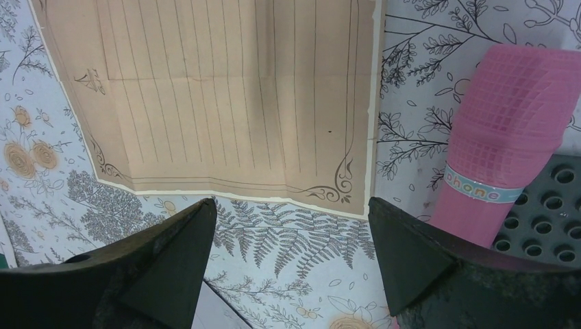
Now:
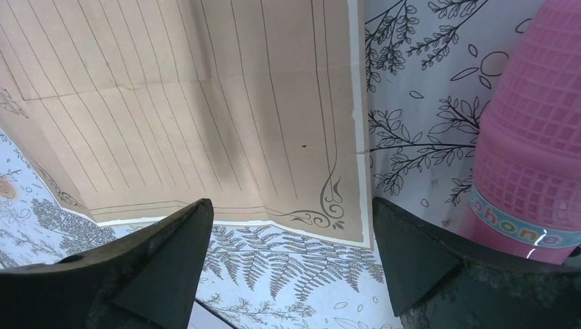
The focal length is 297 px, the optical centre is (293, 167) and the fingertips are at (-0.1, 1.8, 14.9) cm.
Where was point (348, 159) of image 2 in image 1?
[360, 143]
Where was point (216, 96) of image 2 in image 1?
[269, 90]
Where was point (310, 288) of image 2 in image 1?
[310, 265]
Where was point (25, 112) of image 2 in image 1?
[105, 89]
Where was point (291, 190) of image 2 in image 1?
[313, 168]
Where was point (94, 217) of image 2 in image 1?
[134, 186]
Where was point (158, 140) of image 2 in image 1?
[209, 122]
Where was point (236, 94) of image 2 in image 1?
[285, 89]
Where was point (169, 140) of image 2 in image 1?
[220, 122]
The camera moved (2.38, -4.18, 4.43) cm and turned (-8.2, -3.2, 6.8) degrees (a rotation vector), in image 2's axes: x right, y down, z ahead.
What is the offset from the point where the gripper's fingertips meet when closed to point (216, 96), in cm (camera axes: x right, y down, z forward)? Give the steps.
Match in image 1: (269, 90)
Lens distortion: small
Corrected for the turn = (269, 90) rotated by (8.2, 3.2, -6.8) degrees = (273, 46)
Parallax in x = 273 - 216 = 57 px
Pixels from centre = 273 - 293 = -20 px
Depth = (focal length × move right - pixels from centre × move ahead) / parallax = (297 × 2.38 - (-20) × 4.43) / 57 = (706.86 - (-88.6)) / 57 = 795.46 / 57 = 14.0 cm
Right of the camera = (x - centre x) × depth / focal length = (216 - 293) × 14.0 / 297 = -3.6 cm
Down from the camera = (y - centre y) × depth / focal length = (96 - 167) × 14.0 / 297 = -3.3 cm
Offset = (right, down, depth) - fingertips = (-3.6, -3.3, 14.0) - (-0.1, 1.8, 14.9) = (-3.5, -5.1, -0.9) cm
Between the fingers? no
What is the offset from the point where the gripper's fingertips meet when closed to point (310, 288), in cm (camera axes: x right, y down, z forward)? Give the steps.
Match in image 1: (310, 265)
Lens distortion: small
Corrected for the turn = (310, 265) rotated by (8.2, 3.2, -6.8) degrees = (335, 217)
Parallax in y = 217 - 288 = -71 px
Pixels from centre = 217 - 167 = 50 px
Depth = (focal length × move down - pixels from centre × move ahead) / parallax = (297 × (-4.18) - 50 × 4.43) / (-71) = (-1241.46 - 221.5) / (-71) = -1462.96 / (-71) = 20.6 cm
Right of the camera = (x - centre x) × depth / focal length = (310 - 293) × 20.6 / 297 = 1.2 cm
Down from the camera = (y - centre y) × depth / focal length = (288 - 167) × 20.6 / 297 = 8.4 cm
Offset = (right, down, depth) - fingertips = (1.2, 8.4, 20.6) - (-0.1, 1.8, 14.9) = (1.3, 6.6, 5.7) cm
Between the fingers? no
